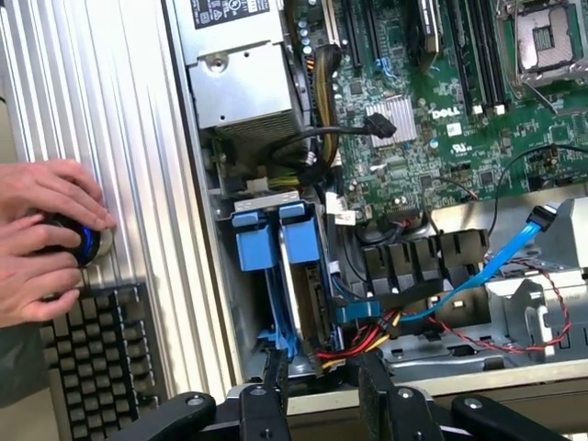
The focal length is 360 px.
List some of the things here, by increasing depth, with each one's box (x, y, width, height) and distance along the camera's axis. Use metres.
- red wire: [317, 326, 62, 34], 0.202 m
- red wire: [428, 262, 143, 92], 0.217 m
- black power connector cable: [261, 113, 136, 49], 0.299 m
- silver heat sink: [366, 96, 52, 52], 0.358 m
- green motherboard: [334, 0, 254, 219], 0.363 m
- black keyboard: [40, 285, 125, 156], 0.396 m

